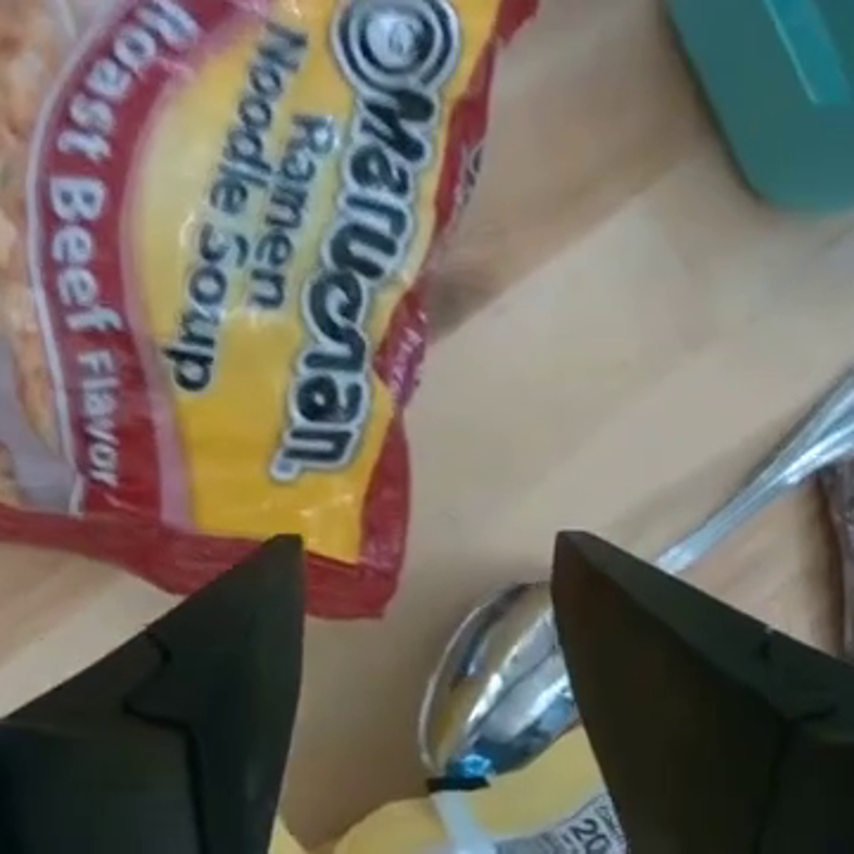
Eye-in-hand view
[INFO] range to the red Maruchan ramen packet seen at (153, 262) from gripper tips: 67 mm.
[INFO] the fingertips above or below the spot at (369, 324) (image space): Below.
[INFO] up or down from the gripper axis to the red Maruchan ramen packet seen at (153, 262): Up.
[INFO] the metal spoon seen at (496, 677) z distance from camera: 167 mm.
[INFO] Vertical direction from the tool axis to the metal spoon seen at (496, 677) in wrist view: Down.
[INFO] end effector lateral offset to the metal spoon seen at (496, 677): 17 mm to the right.
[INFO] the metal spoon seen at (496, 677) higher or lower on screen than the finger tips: Lower.
